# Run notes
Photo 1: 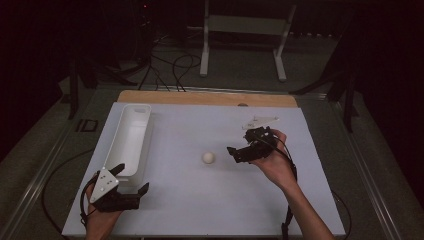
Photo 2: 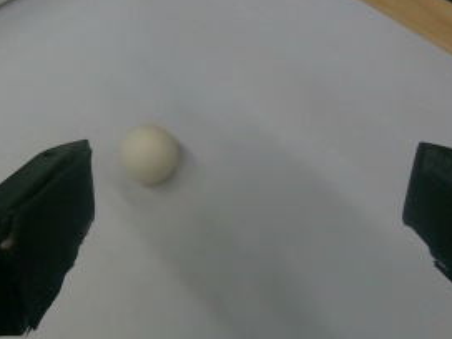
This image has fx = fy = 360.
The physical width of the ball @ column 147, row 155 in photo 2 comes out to 4cm.
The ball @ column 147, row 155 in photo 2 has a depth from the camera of 23cm.
